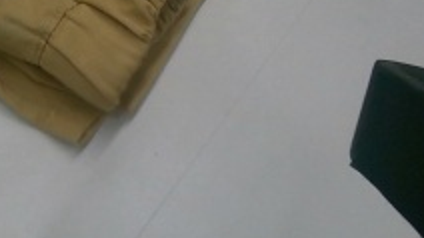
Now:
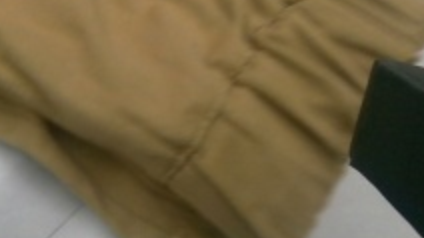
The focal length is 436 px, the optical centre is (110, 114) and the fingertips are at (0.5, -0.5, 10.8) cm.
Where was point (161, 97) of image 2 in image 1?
[29, 7]
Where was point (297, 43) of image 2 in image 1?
out of view
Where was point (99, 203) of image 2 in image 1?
[1, 90]
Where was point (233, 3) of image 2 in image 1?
out of view
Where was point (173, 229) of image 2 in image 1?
[51, 105]
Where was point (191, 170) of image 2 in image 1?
[49, 47]
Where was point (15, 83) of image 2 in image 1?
out of view
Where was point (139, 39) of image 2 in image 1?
out of view
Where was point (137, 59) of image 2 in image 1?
out of view
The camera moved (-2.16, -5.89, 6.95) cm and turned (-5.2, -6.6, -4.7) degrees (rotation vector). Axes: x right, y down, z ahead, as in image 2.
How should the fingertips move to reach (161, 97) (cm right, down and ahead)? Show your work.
Match in image 1: (29, 7)
Lens distortion: small
Corrected for the turn = (29, 7) rotated by (5.2, 6.6, 4.7) degrees = (89, -39)
Shift in y = -39 - 97 = -136 px
Pixels from centre = -39 - 114 = -153 px
Depth = (focal length · move down - pixels from centre · move ahead) / shift = (436 · (-5.89) - (-153) · 6.95) / (-136) = (-2568.04 - (-1063.35)) / (-136) = -1504.69 / (-136) = 11.1 cm
Right of the camera = (x - centre x) · depth / focal length = (161 - 110) · 11.1 / 436 = 1.3 cm
Down from the camera = (y - centre y) · depth / focal length = (97 - 114) · 11.1 / 436 = -0.4 cm
Offset = (right, down, depth) - fingertips = (1.3, -0.4, 11.1) - (0.5, -0.5, 10.8) = (0.8, 0.1, 0.3) cm
Would the fingertips close on that exact spot? yes
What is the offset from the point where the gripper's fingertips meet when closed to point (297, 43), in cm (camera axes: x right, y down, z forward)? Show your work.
Match in image 1: out of view, so can't triangulate
Depth by eye ≈ 11.9 cm
Right of the camera = (x - centre x) · depth / focal length = (297 - 110) · 11.9 / 436 = 5.1 cm
Down from the camera = (y - centre y) · depth / focal length = (43 - 114) · 11.9 / 436 = -1.9 cm
Offset = (right, down, depth) - fingertips = (5.1, -1.9, 11.9) - (0.5, -0.5, 10.8) = (4.6, -1.4, 1.1) cm
Would the fingertips close on that exact spot? no
